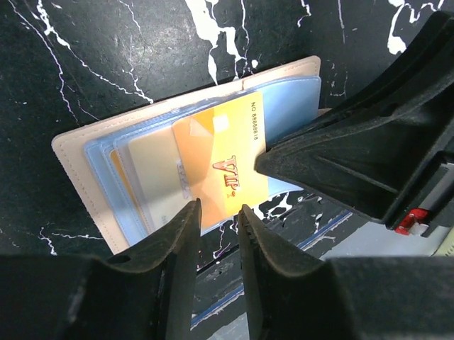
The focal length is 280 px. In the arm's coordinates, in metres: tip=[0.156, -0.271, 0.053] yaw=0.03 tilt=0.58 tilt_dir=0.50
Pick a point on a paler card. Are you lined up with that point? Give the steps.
Paler card: at (152, 180)
Going straight down, the gripper lands at: (196, 180)
Error right in the picture ≈ -0.026 m
Error up in the picture ≈ 0.009 m
Picture right, in the arm's axes = (cos(yaw), sin(yaw)) = (cos(0.03), sin(0.03)) = (1.000, 0.030)
Picture up, in the arm's axes = (-sin(yaw), cos(yaw)) = (-0.030, 1.000)
Move = error right × picture right + error up × picture up = -0.026 × (1.000, 0.030) + 0.009 × (-0.030, 1.000) = (-0.026, 0.008) m
Goal = tip + move = (0.156, -0.271) + (-0.026, 0.008) = (0.130, -0.263) m
Length of the move = √((-0.026)² + 0.008²) = 0.027 m
Lined up (within 0.02 m)? 0.027 ≥ 0.02, so no
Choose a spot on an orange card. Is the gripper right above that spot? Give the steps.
Orange card: at (216, 159)
Going straight down, the gripper lands at: (196, 180)
Error right in the picture ≈ 0.013 m
Error up in the picture ≈ 0.011 m
Picture right, in the arm's axes = (cos(yaw), sin(yaw)) = (cos(0.03), sin(0.03)) = (1.000, 0.030)
Picture up, in the arm's axes = (-sin(yaw), cos(yaw)) = (-0.030, 1.000)
Move = error right × picture right + error up × picture up = 0.013 × (1.000, 0.030) + 0.011 × (-0.030, 1.000) = (0.013, 0.011) m
Goal = tip + move = (0.156, -0.271) + (0.013, 0.011) = (0.169, -0.260) m
Length of the move = √(0.013² + 0.011²) = 0.017 m
Lined up (within 0.02 m)? 0.017 < 0.02, so yes
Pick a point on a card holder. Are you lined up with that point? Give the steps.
Card holder: at (74, 151)
Going straight down, the gripper lands at: (196, 180)
Error right in the picture ≈ -0.058 m
Error up in the picture ≈ 0.035 m
Picture right, in the arm's axes = (cos(yaw), sin(yaw)) = (cos(0.03), sin(0.03)) = (1.000, 0.030)
Picture up, in the arm's axes = (-sin(yaw), cos(yaw)) = (-0.030, 1.000)
Move = error right × picture right + error up × picture up = -0.058 × (1.000, 0.030) + 0.035 × (-0.030, 1.000) = (-0.059, 0.033) m
Goal = tip + move = (0.156, -0.271) + (-0.059, 0.033) = (0.097, -0.238) m
Length of the move = √((-0.059)² + 0.033²) = 0.068 m
Lined up (within 0.02 m)? 0.068 ≥ 0.02, so no
